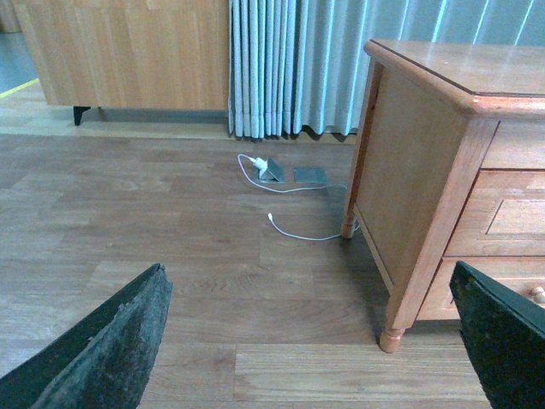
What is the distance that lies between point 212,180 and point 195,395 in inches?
32.37

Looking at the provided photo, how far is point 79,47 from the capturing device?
4.902 feet

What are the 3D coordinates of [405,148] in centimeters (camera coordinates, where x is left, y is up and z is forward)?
(-22.5, 9.4, 57.7)

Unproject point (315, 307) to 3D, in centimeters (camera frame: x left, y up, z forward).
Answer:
(-10.1, -23.9, 79.1)

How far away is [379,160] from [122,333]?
70.9 cm

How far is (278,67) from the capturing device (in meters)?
1.470

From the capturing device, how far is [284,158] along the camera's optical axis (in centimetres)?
149.9

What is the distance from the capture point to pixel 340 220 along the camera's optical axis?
3.586 ft

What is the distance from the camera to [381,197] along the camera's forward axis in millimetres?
713

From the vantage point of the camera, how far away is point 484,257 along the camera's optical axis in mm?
528

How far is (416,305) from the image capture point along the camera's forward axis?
58.7 centimetres

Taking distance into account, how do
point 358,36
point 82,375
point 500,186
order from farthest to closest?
point 358,36 > point 500,186 > point 82,375

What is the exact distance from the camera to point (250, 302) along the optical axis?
80.0cm

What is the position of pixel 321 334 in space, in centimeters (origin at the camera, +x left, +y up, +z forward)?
(-10.6, -27.9, 72.6)

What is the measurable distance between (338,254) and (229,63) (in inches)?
37.71

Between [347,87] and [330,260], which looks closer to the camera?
[330,260]

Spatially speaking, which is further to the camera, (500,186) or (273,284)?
(273,284)

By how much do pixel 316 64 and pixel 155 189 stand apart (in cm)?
88.9

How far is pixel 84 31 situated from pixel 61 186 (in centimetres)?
70.8

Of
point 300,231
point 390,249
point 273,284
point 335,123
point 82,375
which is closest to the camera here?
point 82,375

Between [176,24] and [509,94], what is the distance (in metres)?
1.399

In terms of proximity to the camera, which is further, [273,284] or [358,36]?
[358,36]

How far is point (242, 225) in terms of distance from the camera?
106.1 cm
